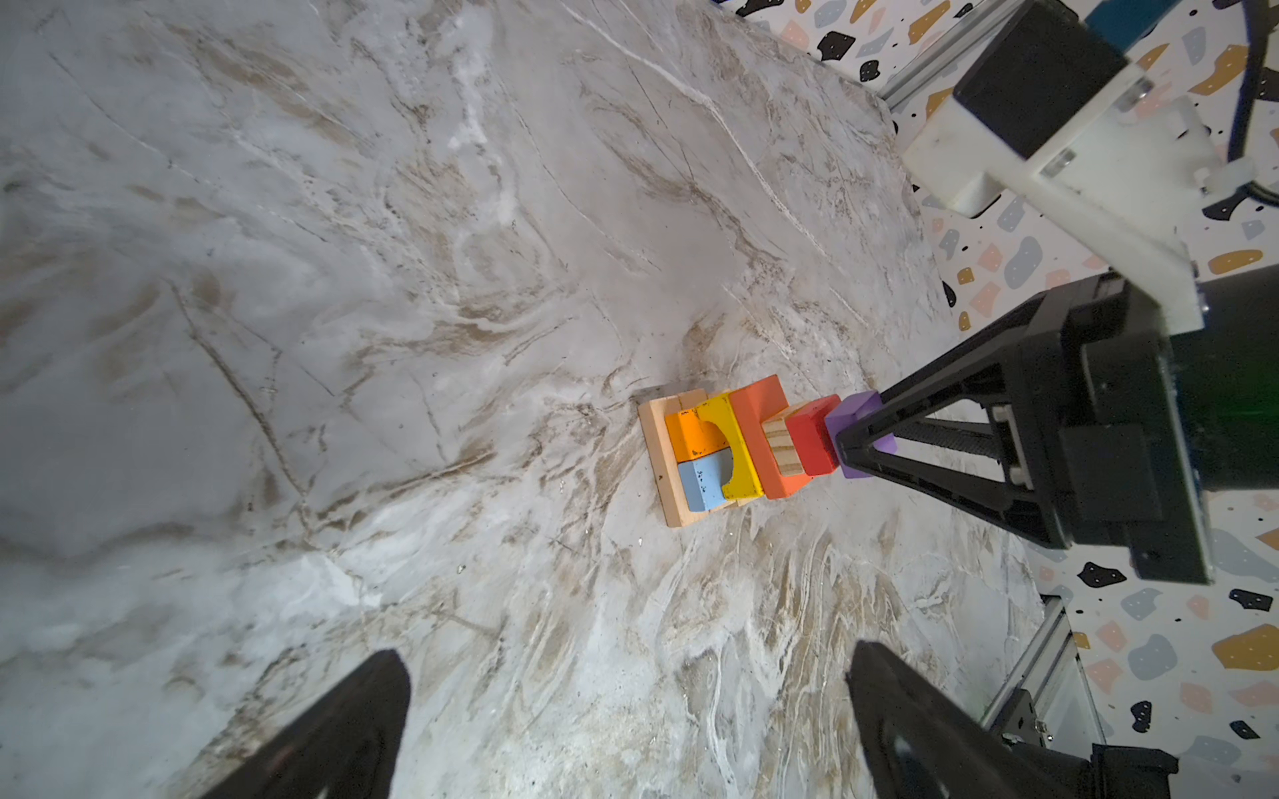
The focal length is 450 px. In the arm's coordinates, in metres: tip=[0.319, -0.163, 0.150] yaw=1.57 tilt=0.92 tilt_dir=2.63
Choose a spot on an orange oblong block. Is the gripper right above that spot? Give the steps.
Orange oblong block: at (699, 439)
Going straight down, the gripper lands at: (460, 622)
Offset right in the picture ≈ 0.123 m
Offset up in the picture ≈ 0.091 m
Picture right, in the arm's axes = (cos(yaw), sin(yaw)) = (cos(1.57), sin(1.57)) = (0.001, 1.000)
Picture up, in the arm's axes = (-sin(yaw), cos(yaw)) = (-1.000, 0.001)
Move = offset right × picture right + offset up × picture up = 0.123 × (0.001, 1.000) + 0.091 × (-1.000, 0.001) = (-0.091, 0.123) m
Target = tip + move = (0.319, -0.163) + (-0.091, 0.123) = (0.228, -0.040) m
Distance to move = √((-0.091)² + 0.123²) = 0.153 m
Lined up (within 0.02 m)? 0.153 ≥ 0.02, so no
